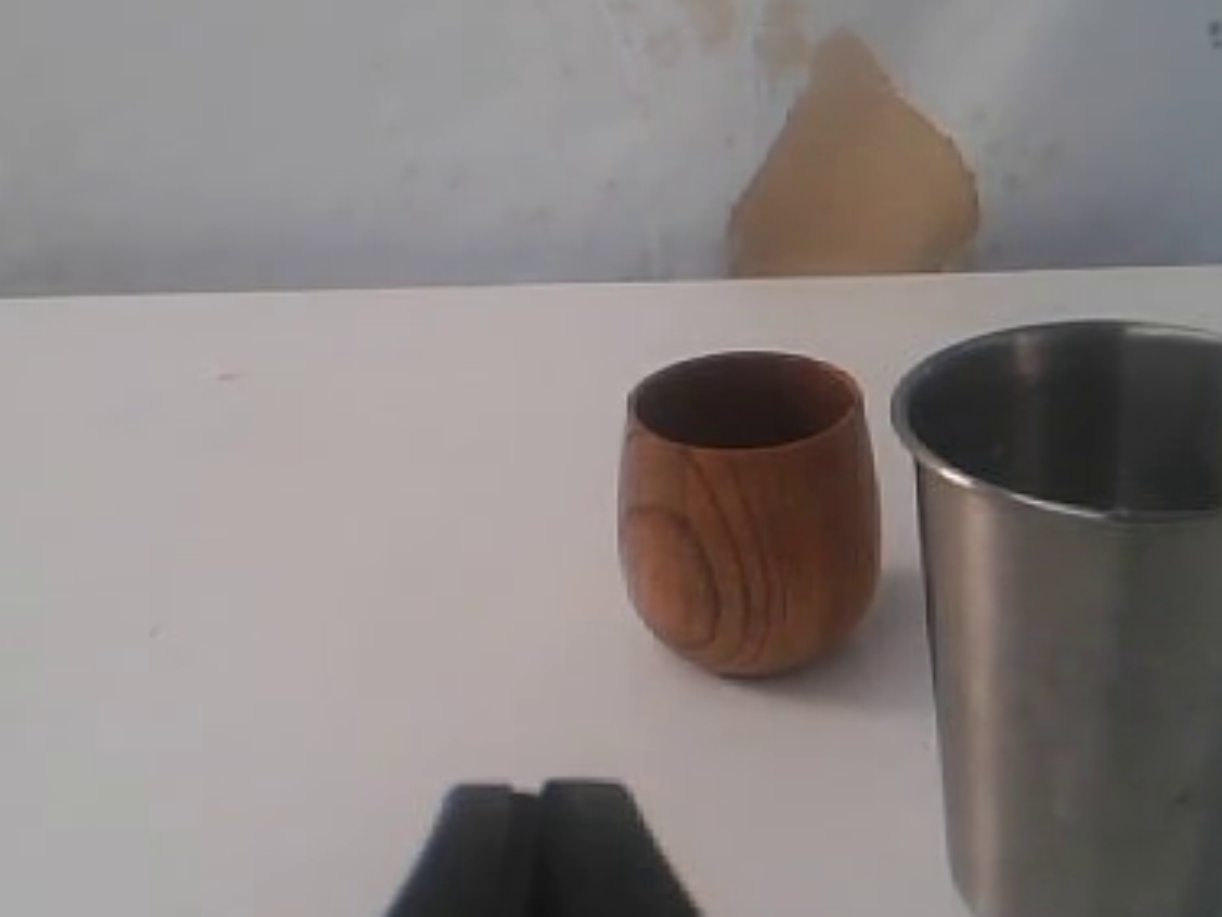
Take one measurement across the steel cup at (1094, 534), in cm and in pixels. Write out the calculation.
True size ~ 13.3 cm
Edges: (978, 914), (1159, 327)
Size in pixels = sqrt((1159 - 978)**2 + (914 - 327)**2) = 614 px
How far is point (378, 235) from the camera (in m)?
0.771
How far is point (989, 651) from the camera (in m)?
0.309
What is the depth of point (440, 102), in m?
0.734
